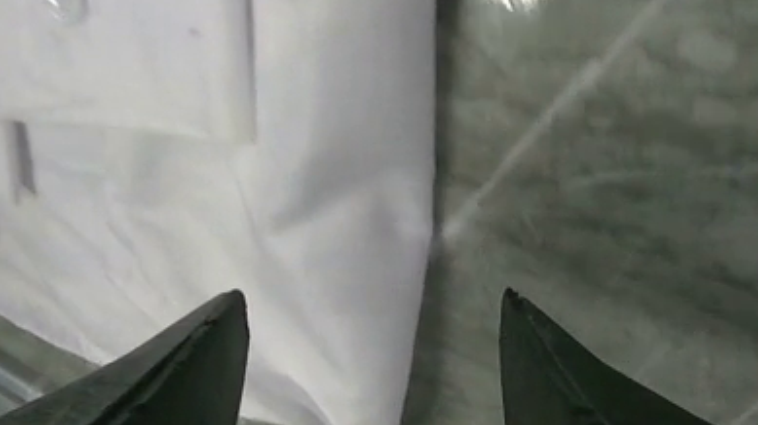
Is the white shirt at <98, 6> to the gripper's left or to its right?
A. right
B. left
B

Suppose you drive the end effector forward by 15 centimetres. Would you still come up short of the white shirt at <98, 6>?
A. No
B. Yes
A

